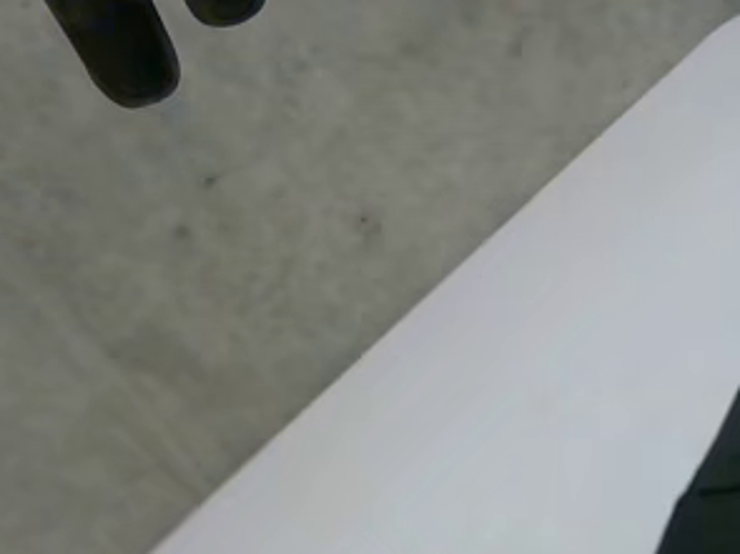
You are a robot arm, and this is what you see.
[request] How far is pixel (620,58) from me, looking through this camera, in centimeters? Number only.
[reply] 86.5
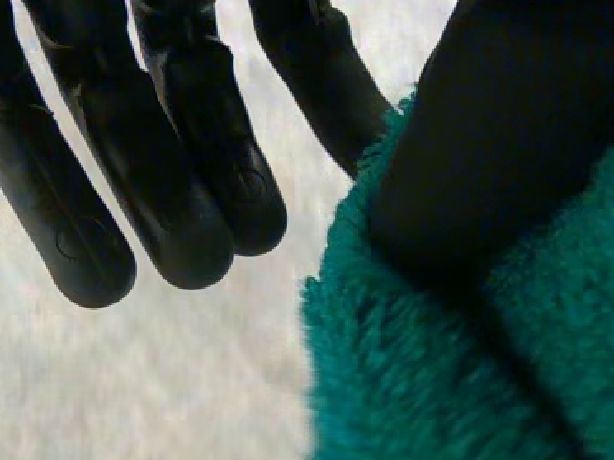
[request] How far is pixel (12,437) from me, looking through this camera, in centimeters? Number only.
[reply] 60.0
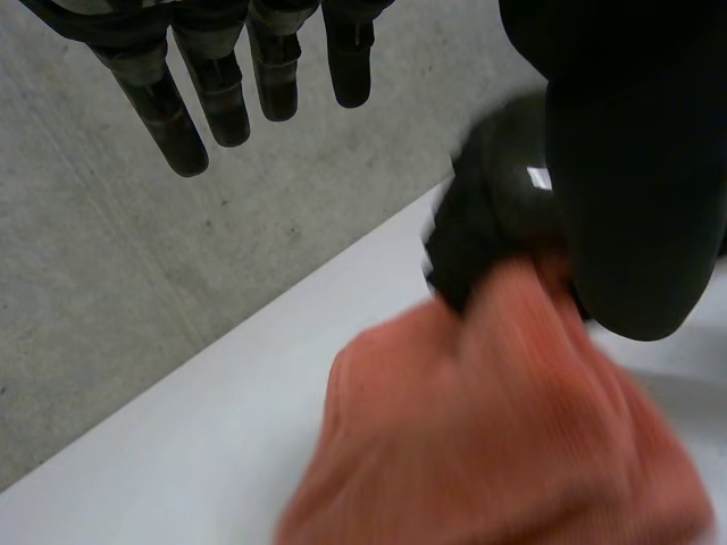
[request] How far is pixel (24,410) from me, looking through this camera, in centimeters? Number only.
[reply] 52.6
